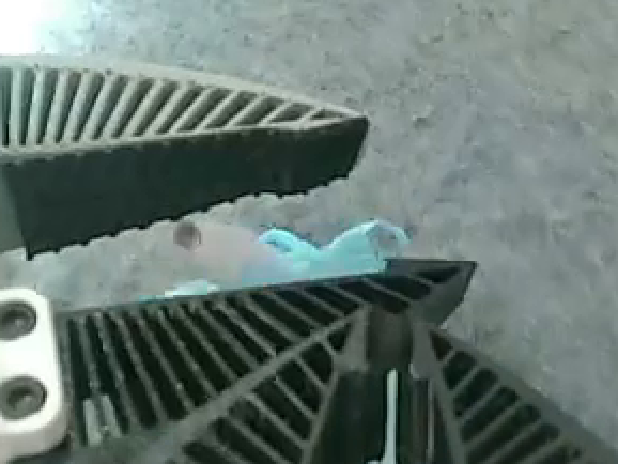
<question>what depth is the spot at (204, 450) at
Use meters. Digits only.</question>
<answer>0.105</answer>
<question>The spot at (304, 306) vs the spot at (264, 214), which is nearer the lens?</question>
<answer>spot at (304, 306)</answer>
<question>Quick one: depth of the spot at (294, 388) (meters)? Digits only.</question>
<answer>0.120</answer>
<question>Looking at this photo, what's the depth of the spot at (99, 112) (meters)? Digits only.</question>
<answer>0.155</answer>
